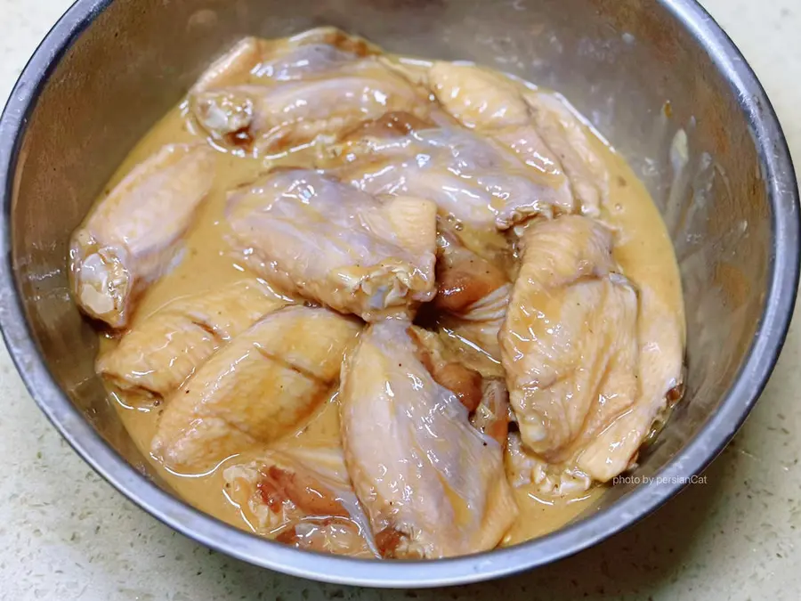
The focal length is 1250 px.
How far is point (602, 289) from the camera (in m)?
0.437
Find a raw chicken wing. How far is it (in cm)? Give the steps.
Location: (570, 344)
Edge pixels: (567, 215), (581, 470)
Size in pixels = √((581 − 567)² + (470 − 215)²) = 255 px
Real size ≈ 8.7 cm
Depth = focal length × real size ÷ size in pixels = 1250 × 8.7 ÷ 255 = 42.6 cm
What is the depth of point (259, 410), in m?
0.420
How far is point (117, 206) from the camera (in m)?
0.453
